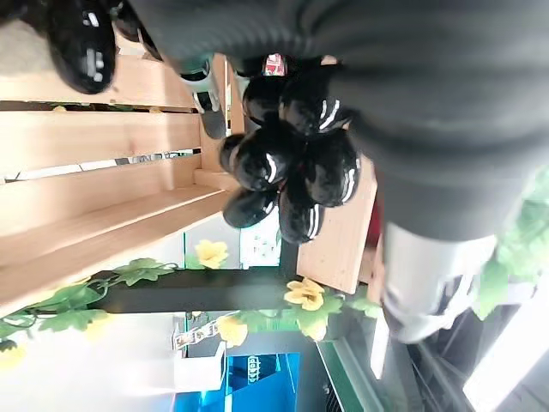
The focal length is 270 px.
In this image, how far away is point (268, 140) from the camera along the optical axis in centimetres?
8.3

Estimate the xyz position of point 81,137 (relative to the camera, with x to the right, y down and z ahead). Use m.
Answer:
(-0.264, -0.109, 0.356)

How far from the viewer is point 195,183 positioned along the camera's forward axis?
1.778 ft

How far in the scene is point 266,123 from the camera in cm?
8.9

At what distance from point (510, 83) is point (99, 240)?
1.213 feet

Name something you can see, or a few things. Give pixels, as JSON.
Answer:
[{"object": "glossy black grapes", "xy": [286, 168]}]

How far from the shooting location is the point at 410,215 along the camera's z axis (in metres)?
0.062

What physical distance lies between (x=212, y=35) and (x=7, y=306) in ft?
0.890

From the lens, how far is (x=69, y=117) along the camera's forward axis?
33.9 centimetres

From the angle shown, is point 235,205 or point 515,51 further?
point 235,205

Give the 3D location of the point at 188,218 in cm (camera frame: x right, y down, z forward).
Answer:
(-13.4, -0.3, 38.9)

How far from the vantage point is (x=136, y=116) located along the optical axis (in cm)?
41.2

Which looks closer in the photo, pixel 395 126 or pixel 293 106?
pixel 395 126

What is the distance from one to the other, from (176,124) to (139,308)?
1.083ft

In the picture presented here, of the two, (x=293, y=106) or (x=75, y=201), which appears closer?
(x=293, y=106)

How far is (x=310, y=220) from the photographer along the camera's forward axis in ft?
0.292

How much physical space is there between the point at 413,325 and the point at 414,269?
3.4 cm

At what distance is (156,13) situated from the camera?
0.195ft
